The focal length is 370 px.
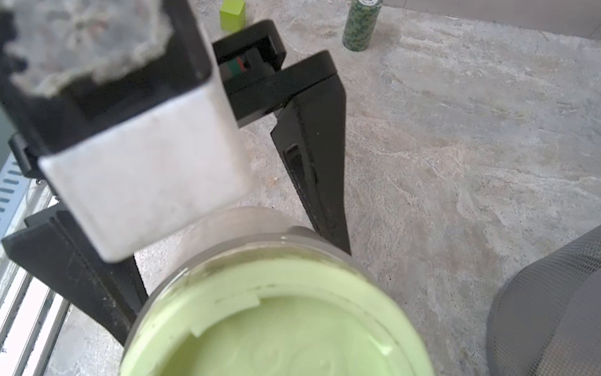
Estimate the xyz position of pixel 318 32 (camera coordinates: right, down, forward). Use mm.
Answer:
(25, -219, 567)

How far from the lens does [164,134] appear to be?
0.200ft

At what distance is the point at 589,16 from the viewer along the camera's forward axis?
0.656 metres

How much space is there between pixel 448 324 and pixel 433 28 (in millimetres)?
415

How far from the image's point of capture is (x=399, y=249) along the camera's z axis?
0.429m

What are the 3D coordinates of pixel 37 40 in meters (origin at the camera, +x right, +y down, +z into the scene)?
(-0.039, -0.020, 0.052)

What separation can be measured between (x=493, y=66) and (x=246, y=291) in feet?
1.979

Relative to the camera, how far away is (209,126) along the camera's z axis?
0.063m

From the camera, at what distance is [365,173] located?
1.537ft

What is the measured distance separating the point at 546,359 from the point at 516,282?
76 mm

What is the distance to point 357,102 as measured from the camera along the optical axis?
51.6 centimetres

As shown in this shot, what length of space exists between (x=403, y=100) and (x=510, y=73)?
176 mm

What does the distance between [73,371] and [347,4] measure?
23.12 inches

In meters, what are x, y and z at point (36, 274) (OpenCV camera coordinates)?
(-0.101, 0.031, 0.133)

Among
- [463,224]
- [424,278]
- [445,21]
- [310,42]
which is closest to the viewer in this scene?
[424,278]

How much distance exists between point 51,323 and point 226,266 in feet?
1.216

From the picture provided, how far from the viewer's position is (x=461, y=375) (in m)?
0.379

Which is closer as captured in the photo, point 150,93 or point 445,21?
point 150,93

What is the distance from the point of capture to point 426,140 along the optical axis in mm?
500

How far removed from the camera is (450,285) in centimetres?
41.8

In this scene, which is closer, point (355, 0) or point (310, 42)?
point (355, 0)

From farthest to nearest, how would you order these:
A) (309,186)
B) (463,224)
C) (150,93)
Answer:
(463,224) > (309,186) > (150,93)
